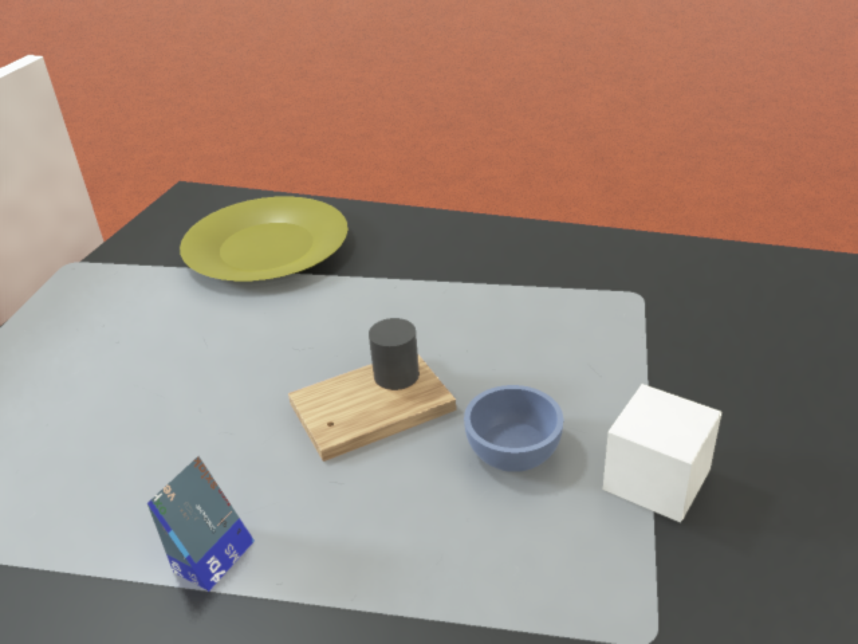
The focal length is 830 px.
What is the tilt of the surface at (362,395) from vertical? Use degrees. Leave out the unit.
90
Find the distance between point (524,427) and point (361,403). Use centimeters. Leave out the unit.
11.9
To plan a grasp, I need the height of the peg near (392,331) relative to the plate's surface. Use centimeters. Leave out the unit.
4.1
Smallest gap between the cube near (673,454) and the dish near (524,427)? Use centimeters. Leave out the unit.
3.6
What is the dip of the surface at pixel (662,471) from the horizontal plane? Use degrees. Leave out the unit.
90
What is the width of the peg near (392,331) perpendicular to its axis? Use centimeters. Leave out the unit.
3.5
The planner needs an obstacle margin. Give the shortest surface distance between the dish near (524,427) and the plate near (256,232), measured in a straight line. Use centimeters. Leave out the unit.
24.6
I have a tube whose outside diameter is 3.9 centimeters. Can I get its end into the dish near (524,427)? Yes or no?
Yes
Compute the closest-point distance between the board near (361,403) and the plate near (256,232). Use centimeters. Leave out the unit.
15.1
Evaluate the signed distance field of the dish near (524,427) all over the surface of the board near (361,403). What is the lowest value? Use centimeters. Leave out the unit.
2.4
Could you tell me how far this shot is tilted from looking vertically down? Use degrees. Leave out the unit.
54
